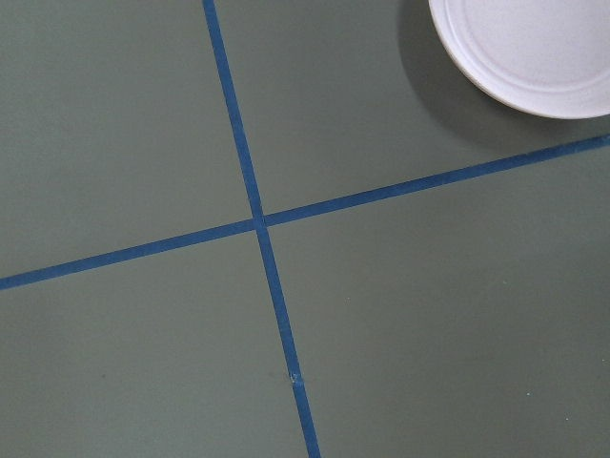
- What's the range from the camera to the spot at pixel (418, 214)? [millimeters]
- About 380 mm
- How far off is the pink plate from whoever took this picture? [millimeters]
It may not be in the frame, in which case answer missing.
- About 376 mm
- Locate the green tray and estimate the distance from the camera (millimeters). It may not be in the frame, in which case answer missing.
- missing
